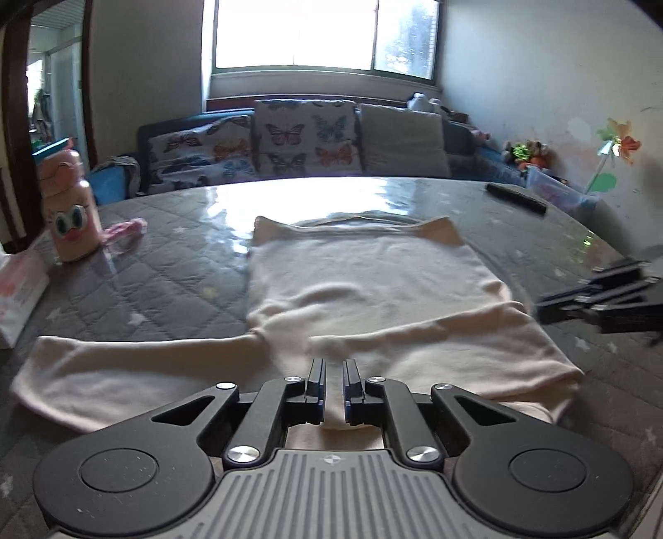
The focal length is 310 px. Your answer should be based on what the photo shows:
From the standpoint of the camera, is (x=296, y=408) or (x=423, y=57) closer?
(x=296, y=408)

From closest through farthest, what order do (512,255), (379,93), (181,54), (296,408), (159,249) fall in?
(296,408)
(159,249)
(512,255)
(181,54)
(379,93)

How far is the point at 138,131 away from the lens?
1.39 meters

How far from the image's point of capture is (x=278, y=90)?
206.0 centimetres

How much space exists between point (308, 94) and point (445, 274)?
7.694 feet

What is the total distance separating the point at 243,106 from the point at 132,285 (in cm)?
194.9

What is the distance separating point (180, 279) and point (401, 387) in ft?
0.92

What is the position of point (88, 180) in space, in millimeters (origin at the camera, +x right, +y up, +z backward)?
(-1165, 526, -1038)

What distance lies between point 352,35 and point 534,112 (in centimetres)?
167.9

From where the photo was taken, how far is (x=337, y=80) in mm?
2143

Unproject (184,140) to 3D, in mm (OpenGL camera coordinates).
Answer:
(-829, 837, -1411)

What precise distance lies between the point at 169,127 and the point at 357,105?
45.62 inches

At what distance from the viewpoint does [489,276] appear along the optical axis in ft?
1.12

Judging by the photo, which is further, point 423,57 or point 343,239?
point 423,57

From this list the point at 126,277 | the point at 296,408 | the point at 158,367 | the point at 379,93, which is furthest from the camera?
the point at 379,93

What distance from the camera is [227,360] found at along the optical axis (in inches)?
8.35

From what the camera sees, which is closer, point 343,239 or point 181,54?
point 343,239

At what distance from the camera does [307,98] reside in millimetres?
2018

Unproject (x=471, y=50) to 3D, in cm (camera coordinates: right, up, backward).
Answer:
(116.4, 203.9, -181.1)

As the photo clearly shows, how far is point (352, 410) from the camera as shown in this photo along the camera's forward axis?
0.10 metres

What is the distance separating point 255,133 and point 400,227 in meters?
1.49

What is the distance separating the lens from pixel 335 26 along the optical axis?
194.3cm

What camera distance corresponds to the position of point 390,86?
89.73 inches
